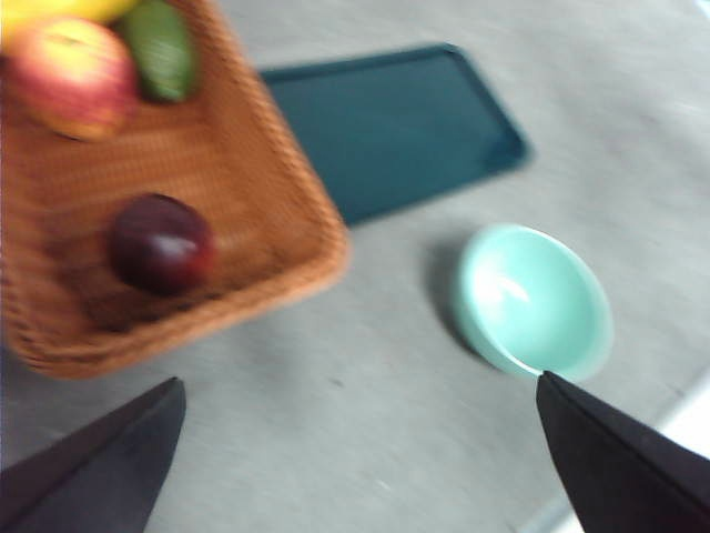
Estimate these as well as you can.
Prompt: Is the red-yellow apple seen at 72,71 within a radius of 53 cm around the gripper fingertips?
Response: Yes.

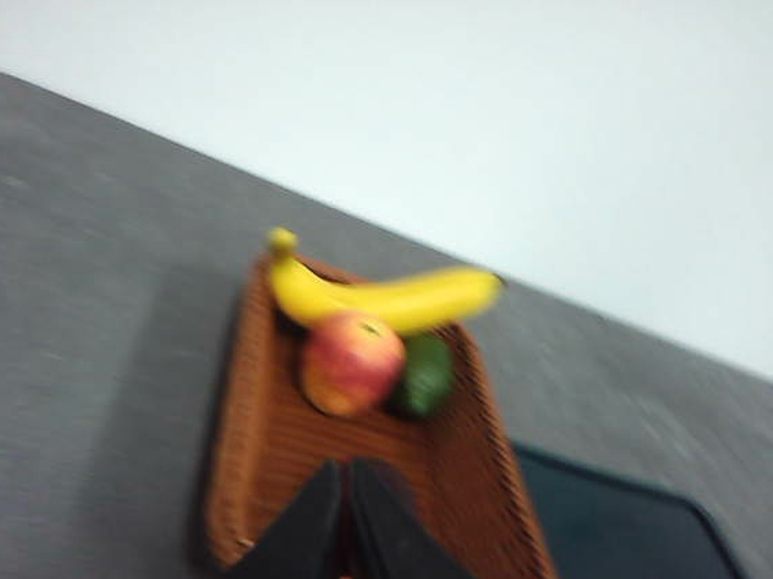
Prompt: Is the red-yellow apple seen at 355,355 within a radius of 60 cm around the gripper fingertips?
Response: Yes.

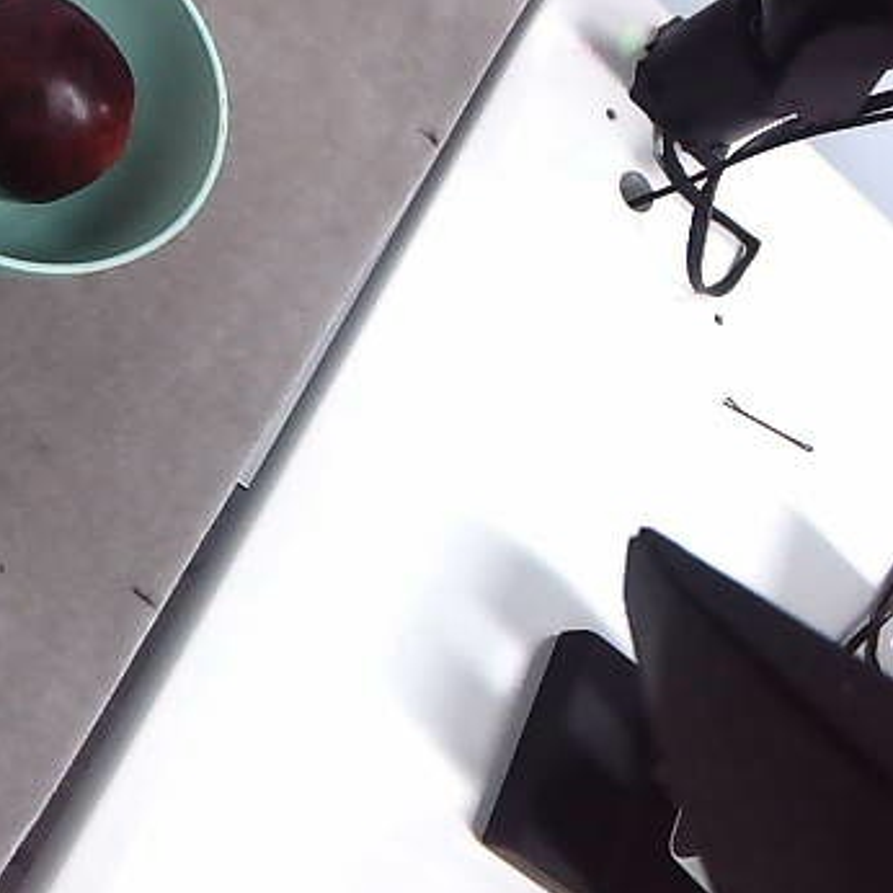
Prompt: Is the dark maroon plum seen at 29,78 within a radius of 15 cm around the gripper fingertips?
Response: No.

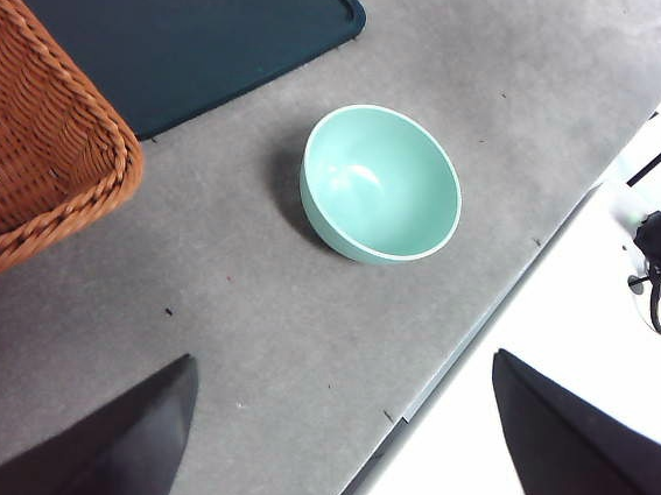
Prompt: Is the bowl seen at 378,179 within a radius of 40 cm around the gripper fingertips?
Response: Yes.

